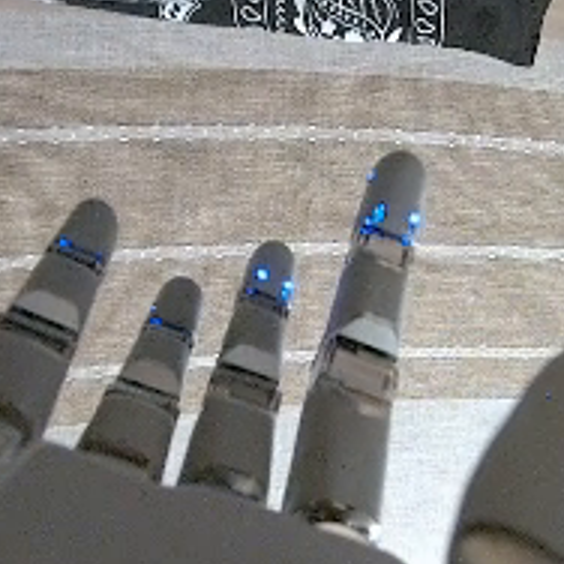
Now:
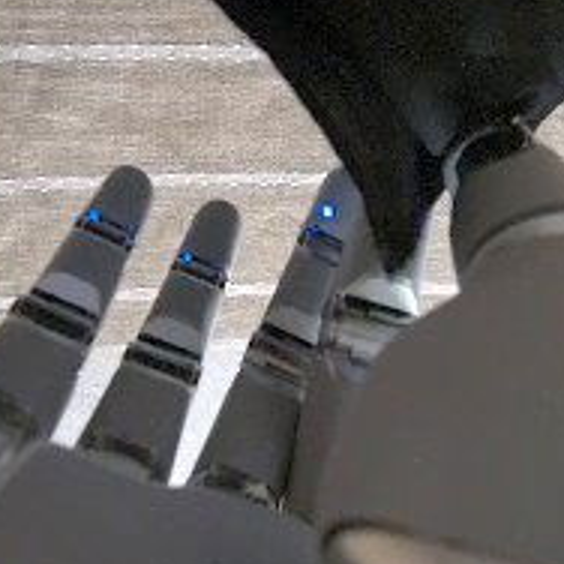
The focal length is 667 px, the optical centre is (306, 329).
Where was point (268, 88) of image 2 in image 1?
[221, 164]
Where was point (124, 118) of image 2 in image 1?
[78, 197]
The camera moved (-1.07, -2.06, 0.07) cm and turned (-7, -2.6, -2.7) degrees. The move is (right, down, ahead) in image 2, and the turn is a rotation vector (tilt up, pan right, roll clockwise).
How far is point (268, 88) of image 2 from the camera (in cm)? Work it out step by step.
Match in image 1: (221, 164)
Lens distortion: small, but non-square pixels can throw off triangulation
Depth ≈ 63.7 cm
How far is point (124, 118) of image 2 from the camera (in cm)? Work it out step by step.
Match in image 1: (78, 197)
Lens distortion: small, but non-square pixels can throw off triangulation
Depth ≈ 62.7 cm
